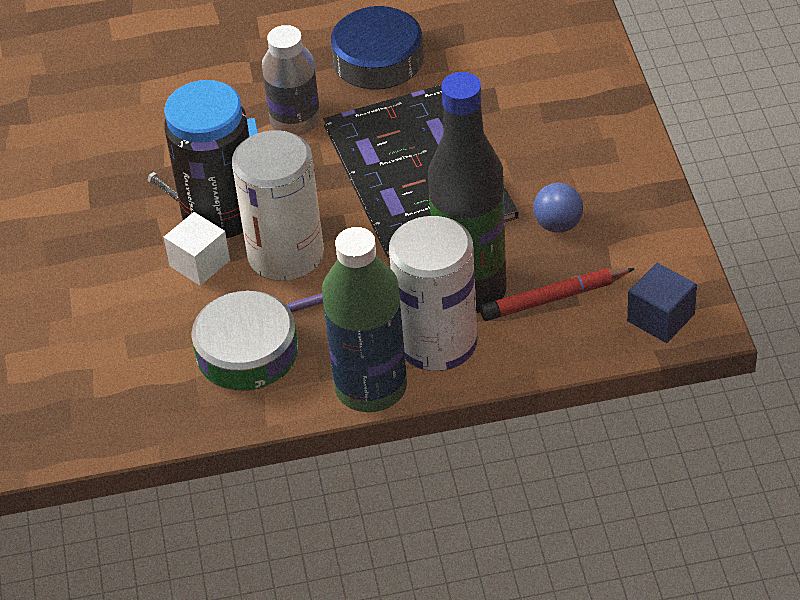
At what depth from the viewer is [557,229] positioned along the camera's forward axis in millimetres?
1763

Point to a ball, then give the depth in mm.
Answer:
(558, 207), 1752 mm

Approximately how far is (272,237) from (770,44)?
151.4 cm

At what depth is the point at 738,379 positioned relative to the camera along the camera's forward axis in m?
2.63

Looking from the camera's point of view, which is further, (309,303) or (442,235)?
(309,303)

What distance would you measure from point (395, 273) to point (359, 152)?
0.847ft

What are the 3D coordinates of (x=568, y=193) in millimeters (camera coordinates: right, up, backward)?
(143, 90, -1756)

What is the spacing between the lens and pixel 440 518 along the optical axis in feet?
8.26

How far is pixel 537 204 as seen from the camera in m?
1.76

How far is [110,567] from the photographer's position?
8.200 feet

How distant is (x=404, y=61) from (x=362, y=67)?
1.54 inches

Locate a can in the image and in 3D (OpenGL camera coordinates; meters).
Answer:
(278, 205), at (-0.099, 0.077, -1.690)

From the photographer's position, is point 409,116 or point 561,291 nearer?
point 561,291

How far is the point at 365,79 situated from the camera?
6.244 feet

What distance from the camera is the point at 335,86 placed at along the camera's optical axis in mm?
1922

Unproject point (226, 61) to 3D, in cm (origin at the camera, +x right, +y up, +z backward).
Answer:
(-16.4, 22.5, -195.4)

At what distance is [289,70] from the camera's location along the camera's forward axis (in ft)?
6.00

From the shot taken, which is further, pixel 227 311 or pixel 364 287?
pixel 227 311

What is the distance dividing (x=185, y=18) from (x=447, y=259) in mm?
522
